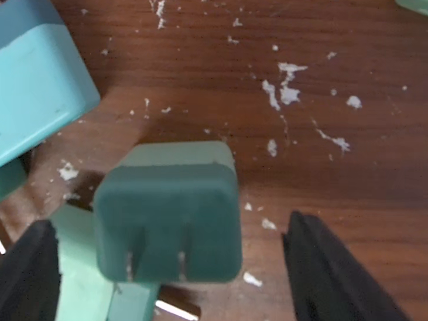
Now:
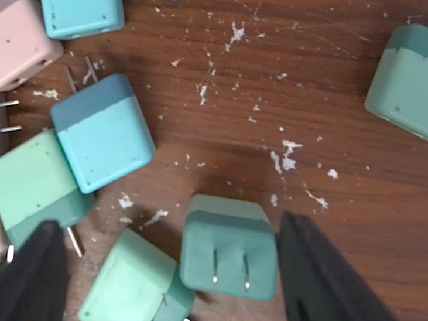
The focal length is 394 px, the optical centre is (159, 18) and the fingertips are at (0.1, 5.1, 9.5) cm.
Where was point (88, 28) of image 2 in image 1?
out of view
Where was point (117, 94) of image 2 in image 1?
[26, 21]
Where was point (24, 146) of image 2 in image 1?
out of view
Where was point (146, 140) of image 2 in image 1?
[76, 83]
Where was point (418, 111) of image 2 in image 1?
out of view
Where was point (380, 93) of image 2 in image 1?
out of view
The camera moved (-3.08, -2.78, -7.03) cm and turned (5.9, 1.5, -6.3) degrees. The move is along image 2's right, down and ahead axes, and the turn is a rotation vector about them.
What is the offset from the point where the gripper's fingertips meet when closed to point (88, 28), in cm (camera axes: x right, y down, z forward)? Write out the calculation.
In image 1: out of view, so can't triangulate
Depth ≈ 22.2 cm
Right of the camera = (x - centre x) · depth / focal length = (88 - 159) · 22.2 / 394 = -4.0 cm
Down from the camera = (y - centre y) · depth / focal length = (28 - 18) · 22.2 / 394 = 0.6 cm
From the fingertips = (right, down, depth) - fingertips = (-4.0, 0.6, 22.2) - (0.1, 5.1, 9.5) = (-4.1, -4.5, 12.7) cm
Would the fingertips close on that exact spot? no
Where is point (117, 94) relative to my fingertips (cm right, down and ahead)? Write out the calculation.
In image 1: (26, 21)
Lens distortion: small
With the camera's turn undone = (26, 21) rotated by (-5.9, -1.5, 6.3) degrees = (12, 46)
Parallax in x = 12 - 117 = -105 px
Pixels from centre = 12 - 159 = -147 px
Depth = (focal length · move right - pixels from centre · move ahead) / parallax = (394 · (-3.08) - (-147) · (-7.03)) / (-105) = (-1213.52 - 1033.41) / (-105) = -2246.93 / (-105) = 21.4 cm
Right of the camera ≈ -2.3 cm
Down from the camera ≈ 3.8 cm
From the fingertips = (right, down, depth) - fingertips = (-2.3, 3.8, 21.4) - (0.1, 5.1, 9.5) = (-2.4, -1.3, 11.9) cm
Would the fingertips close on that exact spot? no
